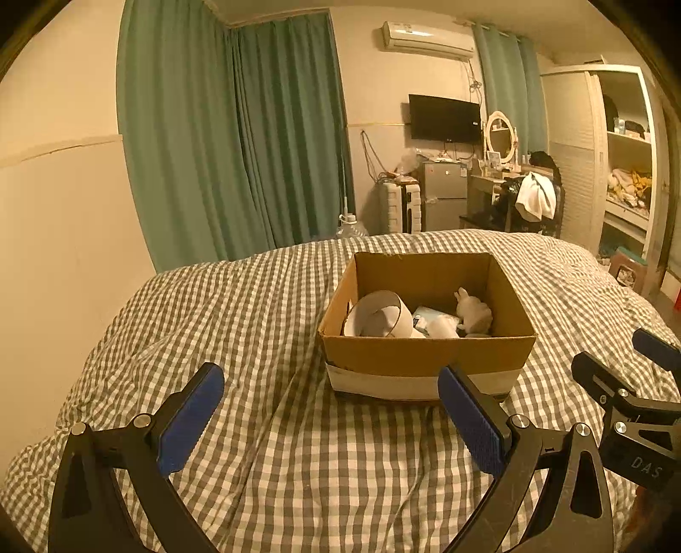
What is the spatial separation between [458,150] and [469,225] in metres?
0.980

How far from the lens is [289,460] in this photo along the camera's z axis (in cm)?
23.2

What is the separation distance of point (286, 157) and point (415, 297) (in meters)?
2.174

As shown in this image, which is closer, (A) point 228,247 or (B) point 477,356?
(B) point 477,356

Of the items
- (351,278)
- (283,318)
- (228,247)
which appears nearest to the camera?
(351,278)

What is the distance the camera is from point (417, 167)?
1.873 metres

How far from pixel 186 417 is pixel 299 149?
243.2cm

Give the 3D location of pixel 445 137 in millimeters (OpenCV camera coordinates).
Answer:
(1053, -1409, 1933)

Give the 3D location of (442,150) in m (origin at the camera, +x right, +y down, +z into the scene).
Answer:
(1.038, -1.307, 2.016)

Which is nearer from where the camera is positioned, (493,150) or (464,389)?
(464,389)

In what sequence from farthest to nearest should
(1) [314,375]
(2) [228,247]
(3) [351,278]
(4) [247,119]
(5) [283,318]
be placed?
(4) [247,119] > (2) [228,247] > (5) [283,318] > (3) [351,278] > (1) [314,375]

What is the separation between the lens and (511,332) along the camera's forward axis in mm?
251

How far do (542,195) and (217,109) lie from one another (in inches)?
86.73

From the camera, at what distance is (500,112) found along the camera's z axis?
5.570ft

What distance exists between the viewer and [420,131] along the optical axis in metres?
1.926

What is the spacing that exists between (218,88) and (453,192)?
2.065 m

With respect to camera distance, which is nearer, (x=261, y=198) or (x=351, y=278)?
(x=351, y=278)

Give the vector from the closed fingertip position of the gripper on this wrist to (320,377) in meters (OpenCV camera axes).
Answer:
(-0.013, 0.078, 0.199)

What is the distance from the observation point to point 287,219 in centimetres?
240.8

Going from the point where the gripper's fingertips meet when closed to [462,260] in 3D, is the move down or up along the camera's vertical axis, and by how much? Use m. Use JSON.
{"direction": "up", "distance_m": 0.081}

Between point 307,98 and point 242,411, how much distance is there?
2437mm

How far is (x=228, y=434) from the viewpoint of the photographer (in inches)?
10.97

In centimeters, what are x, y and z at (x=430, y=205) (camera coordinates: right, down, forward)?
(80.2, -69.0, 191.4)

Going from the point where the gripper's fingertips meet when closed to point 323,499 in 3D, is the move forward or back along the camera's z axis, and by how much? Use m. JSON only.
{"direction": "forward", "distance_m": 0.054}

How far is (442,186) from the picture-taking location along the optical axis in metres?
1.849

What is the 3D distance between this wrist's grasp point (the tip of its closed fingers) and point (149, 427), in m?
0.091

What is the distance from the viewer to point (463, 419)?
8.2 centimetres
